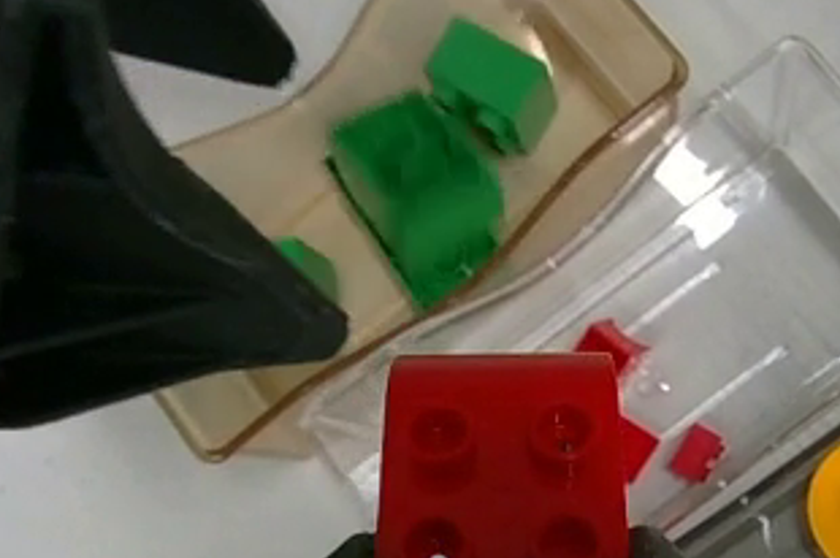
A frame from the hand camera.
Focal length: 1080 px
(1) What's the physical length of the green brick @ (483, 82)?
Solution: 4.0 centimetres.
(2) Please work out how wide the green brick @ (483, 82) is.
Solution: 2.4 centimetres.
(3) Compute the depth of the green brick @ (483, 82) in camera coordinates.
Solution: 30.5 centimetres.
